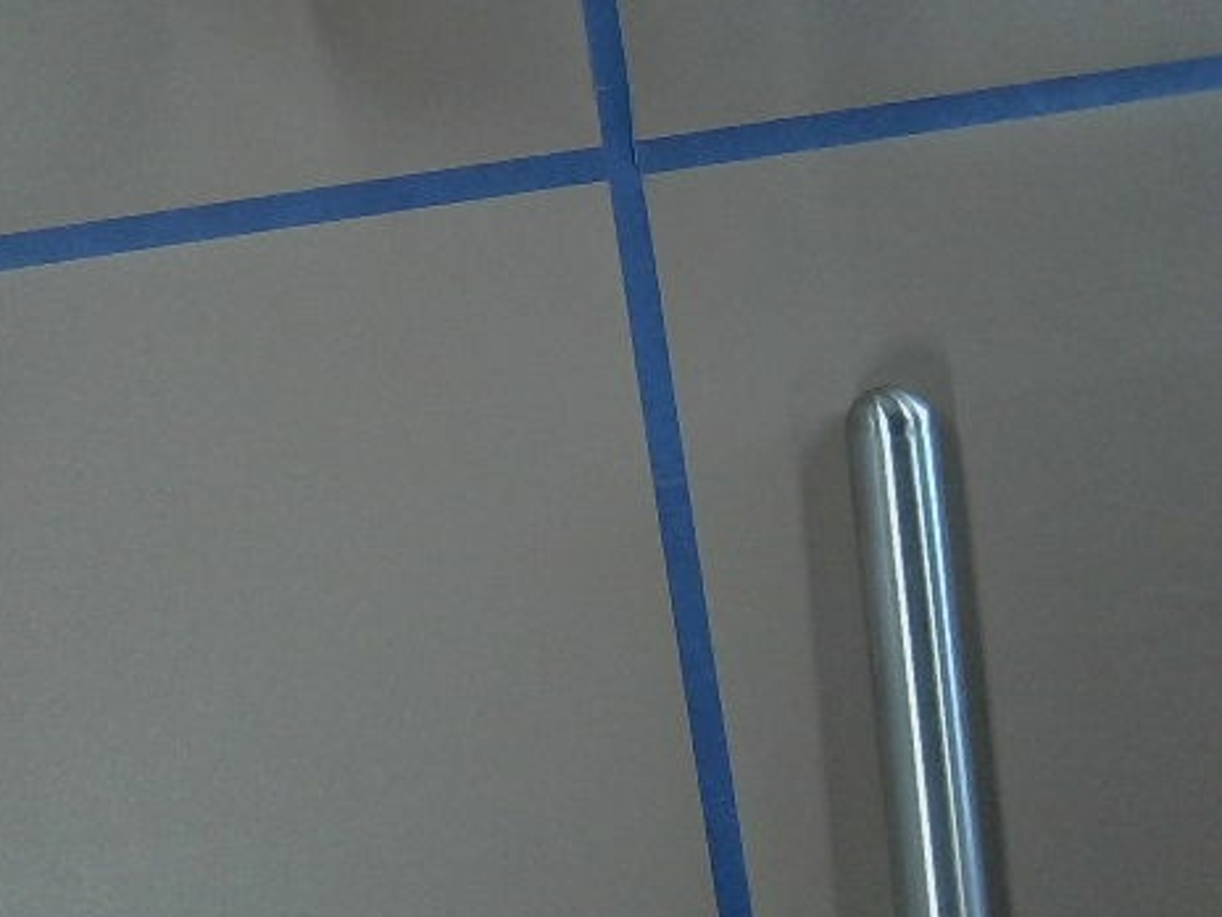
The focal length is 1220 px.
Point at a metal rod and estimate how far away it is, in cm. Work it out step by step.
Location: (888, 436)
Opposite edges: (879, 695), (966, 686)
Span in the image = √((966 − 879)² + (695 − 686)²) = 87 px
Actual span ≈ 2.3 cm
Depth = focal length × actual span ÷ span in the image = 1220 × 2.3 ÷ 87 = 32.3 cm
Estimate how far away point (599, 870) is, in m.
0.35
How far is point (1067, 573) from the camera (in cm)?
35.3
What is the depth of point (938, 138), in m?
0.35
